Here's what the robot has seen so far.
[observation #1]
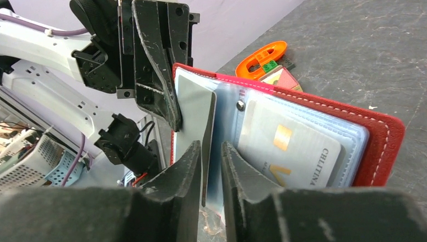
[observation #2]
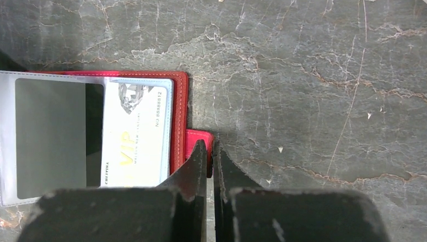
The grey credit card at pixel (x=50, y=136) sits 15 centimetres from the camera.
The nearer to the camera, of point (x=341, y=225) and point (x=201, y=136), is point (x=341, y=225).
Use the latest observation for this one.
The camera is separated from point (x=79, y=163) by 17 centimetres.
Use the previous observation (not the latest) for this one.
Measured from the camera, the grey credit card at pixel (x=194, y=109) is 16 centimetres away.
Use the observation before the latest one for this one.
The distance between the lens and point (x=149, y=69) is 23 centimetres.
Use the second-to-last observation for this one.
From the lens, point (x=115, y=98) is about 80 centimetres away.
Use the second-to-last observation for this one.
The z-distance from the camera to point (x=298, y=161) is 11 centimetres.
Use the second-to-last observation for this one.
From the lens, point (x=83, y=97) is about 48 centimetres away.
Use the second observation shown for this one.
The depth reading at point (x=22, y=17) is 21 centimetres.
